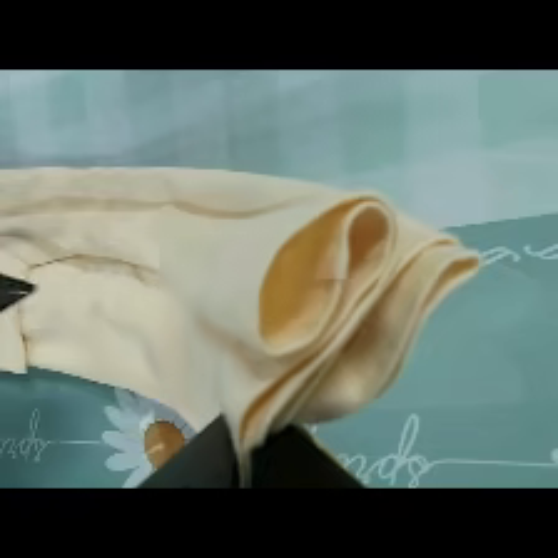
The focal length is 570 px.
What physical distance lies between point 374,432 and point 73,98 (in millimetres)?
335

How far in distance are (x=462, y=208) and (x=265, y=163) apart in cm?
12.7

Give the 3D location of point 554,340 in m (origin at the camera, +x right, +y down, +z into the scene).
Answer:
(0.166, 0.016, 0.305)

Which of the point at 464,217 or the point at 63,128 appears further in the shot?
the point at 63,128

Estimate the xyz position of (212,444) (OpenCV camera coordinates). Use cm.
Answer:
(-0.8, 3.7, 15.6)

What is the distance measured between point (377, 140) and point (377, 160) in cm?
1.2

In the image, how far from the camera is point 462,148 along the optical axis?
31.7cm

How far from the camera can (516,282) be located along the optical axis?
31.2cm

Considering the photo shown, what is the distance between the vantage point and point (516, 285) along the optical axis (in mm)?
312

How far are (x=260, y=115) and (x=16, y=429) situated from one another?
321 millimetres

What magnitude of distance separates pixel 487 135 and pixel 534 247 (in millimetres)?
66

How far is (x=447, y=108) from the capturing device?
319mm

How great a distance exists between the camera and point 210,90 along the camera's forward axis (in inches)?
15.25

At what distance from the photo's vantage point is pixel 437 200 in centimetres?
32.7

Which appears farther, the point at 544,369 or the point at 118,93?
the point at 118,93

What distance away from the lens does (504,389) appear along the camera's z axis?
319mm

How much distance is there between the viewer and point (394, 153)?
0.335 m

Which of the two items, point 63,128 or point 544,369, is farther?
point 63,128

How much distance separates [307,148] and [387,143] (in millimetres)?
50

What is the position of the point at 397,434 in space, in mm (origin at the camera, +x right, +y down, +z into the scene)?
(94, 76, 346)

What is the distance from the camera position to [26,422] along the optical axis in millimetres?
473
